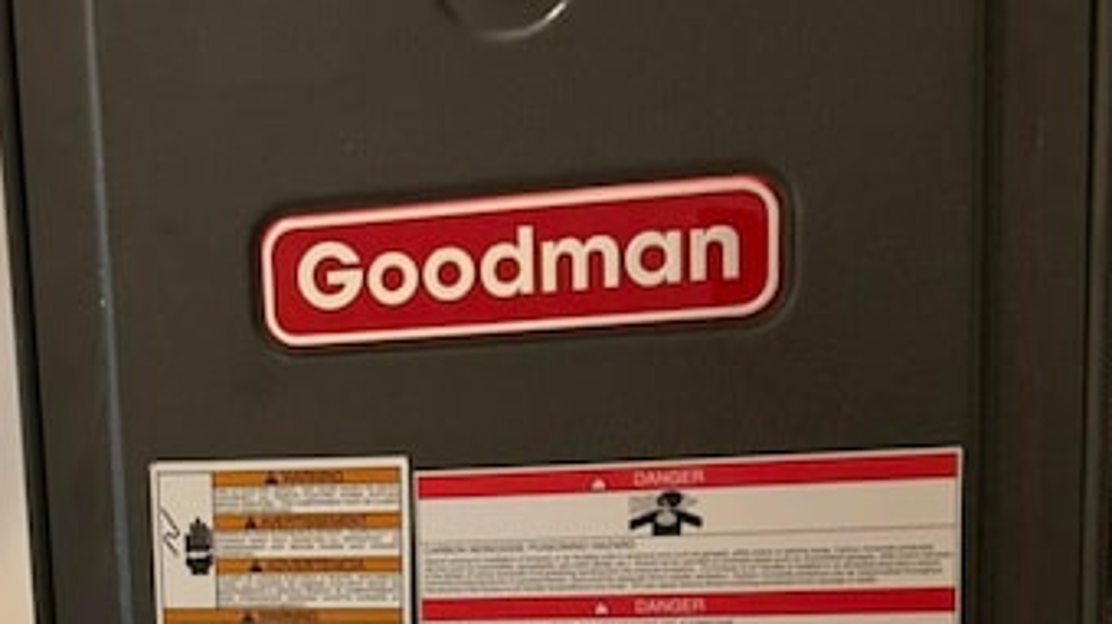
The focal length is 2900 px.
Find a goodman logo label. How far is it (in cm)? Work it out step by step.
Location: (521, 266)
Edge pixels: (260, 285), (776, 246)
Span in pixels = √((776 - 260)² + (285 - 246)²) = 517 px
Real span ≈ 20.7 cm
Distance from the camera = focal length · real span / span in pixels = 2900 · 20.7 / 517 = 116.1 cm
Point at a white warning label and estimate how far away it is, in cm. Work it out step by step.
Location: (691, 615)
Edge pixels: (423, 622), (959, 609)
Span in pixels = √((959 - 423)² + (622 - 609)²) = 536 px
Real span ≈ 21.5 cm
Distance from the camera = focal length · real span / span in pixels = 2900 · 21.5 / 536 = 116.3 cm
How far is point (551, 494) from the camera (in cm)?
117.3
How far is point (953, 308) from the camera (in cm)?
111.8
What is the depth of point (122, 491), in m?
1.240
